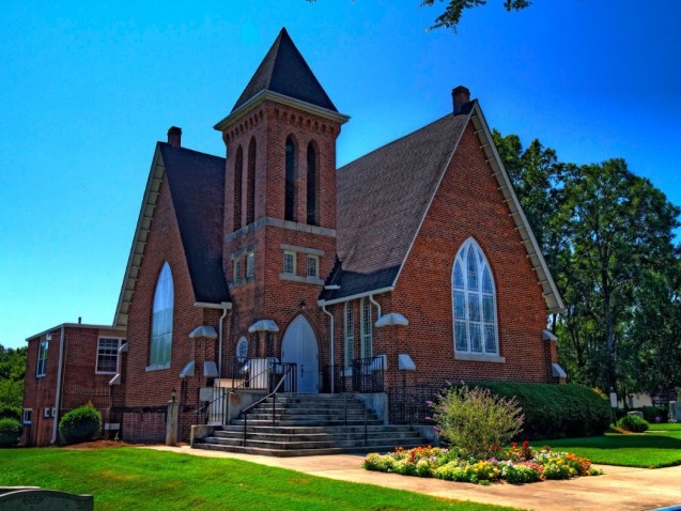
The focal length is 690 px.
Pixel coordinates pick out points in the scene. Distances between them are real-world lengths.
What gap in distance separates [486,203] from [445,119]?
3846mm

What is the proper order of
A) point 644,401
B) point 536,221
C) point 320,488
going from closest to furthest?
point 320,488 < point 536,221 < point 644,401

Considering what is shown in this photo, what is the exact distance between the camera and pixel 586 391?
22244 mm

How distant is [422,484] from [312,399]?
8992 millimetres

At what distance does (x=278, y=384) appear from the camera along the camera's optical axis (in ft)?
65.6

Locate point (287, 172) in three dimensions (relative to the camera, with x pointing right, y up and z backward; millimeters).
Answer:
(-1910, 2957, -24713)

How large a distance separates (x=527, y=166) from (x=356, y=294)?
19850 millimetres

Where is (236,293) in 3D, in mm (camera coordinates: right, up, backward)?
(-3655, -1336, -24362)

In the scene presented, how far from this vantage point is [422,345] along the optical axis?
2155 centimetres

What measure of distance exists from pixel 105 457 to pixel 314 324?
978 cm

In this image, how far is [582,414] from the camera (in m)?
21.1

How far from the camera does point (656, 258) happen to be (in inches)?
1698

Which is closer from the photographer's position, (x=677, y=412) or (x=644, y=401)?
(x=677, y=412)

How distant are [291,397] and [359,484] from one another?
30.3ft

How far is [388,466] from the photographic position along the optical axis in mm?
12945

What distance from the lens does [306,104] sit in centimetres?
2448

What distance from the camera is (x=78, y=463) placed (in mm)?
14342

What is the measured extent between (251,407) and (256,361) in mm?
3387

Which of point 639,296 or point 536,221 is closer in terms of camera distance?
point 536,221

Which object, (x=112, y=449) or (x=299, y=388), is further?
(x=299, y=388)

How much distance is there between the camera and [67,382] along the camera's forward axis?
103 ft

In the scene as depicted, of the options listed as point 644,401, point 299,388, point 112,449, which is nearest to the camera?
point 112,449

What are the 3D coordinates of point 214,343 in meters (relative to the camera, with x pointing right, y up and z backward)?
(-4.31, -3.01, -23.60)
